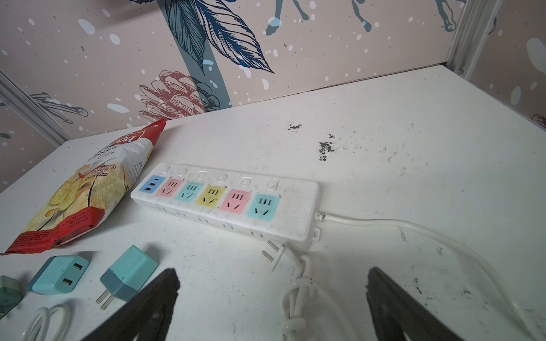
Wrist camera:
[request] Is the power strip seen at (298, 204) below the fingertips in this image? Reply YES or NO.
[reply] NO
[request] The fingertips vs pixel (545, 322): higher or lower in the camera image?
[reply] higher
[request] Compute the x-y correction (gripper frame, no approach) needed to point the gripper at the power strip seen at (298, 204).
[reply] 1.3 in to the right, then 2.1 in down
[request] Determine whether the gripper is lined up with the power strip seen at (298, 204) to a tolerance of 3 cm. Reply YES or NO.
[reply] NO
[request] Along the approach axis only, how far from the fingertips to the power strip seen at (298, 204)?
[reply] 4.9 in
